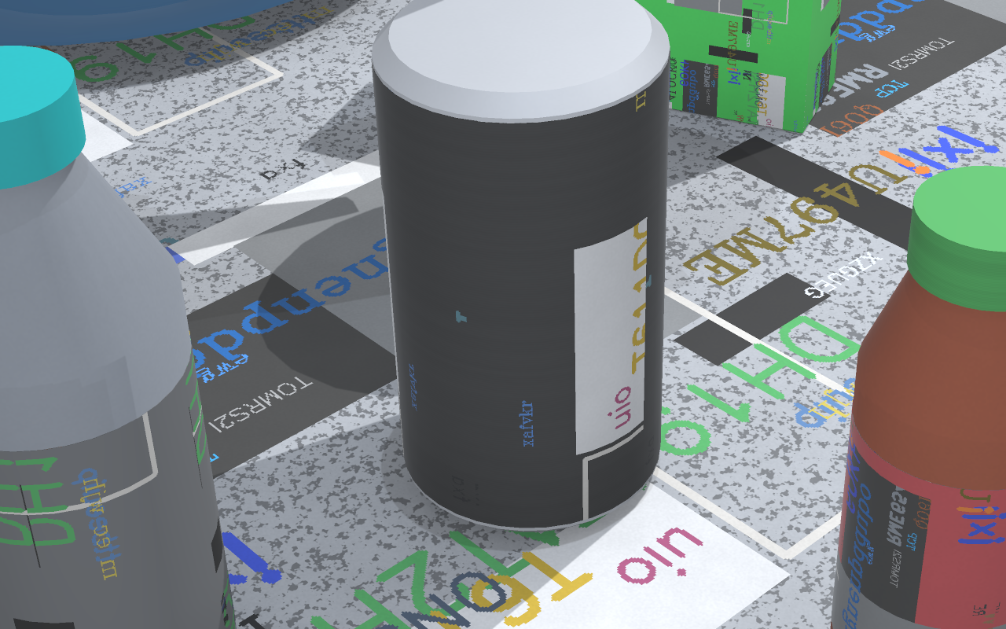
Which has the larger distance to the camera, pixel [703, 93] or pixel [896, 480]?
I'd go with pixel [703, 93].

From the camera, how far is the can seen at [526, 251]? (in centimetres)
About 39.9 cm from the camera.

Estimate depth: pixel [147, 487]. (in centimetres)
About 35.6 cm.

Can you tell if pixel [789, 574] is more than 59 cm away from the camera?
no

